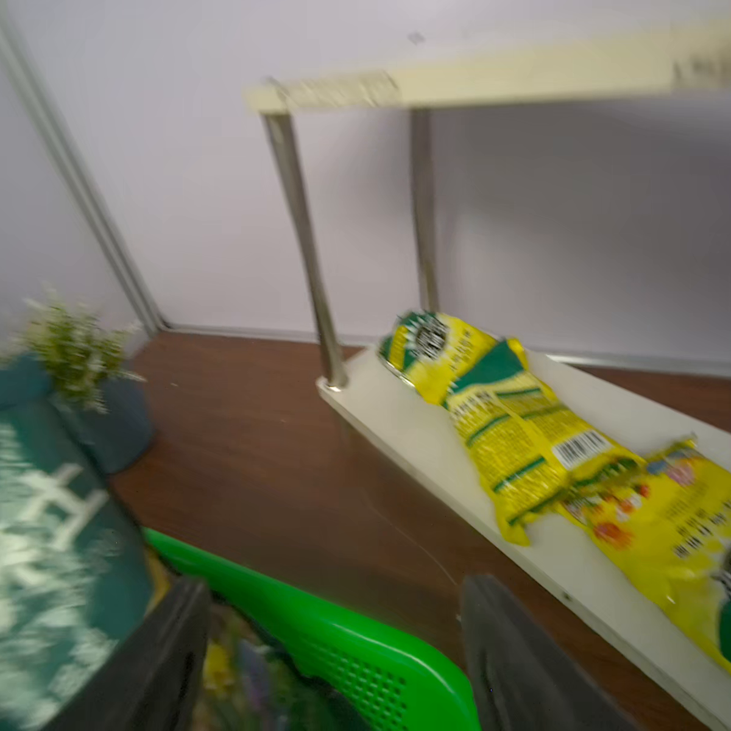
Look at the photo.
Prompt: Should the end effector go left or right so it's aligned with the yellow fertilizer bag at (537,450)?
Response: right

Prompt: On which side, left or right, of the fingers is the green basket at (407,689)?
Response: right

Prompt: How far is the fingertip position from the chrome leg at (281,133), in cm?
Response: 32.1 cm

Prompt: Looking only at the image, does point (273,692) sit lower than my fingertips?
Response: yes

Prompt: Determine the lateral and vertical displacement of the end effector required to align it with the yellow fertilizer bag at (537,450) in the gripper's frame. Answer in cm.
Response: right 17.1 cm; down 10.4 cm

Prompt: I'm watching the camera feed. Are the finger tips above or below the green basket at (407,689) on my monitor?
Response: above

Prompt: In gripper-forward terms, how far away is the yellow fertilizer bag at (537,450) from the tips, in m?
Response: 0.191 m

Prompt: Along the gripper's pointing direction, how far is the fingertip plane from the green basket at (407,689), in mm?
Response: 66 mm

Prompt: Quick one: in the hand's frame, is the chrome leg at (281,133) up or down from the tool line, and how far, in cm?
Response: up 9.8 cm

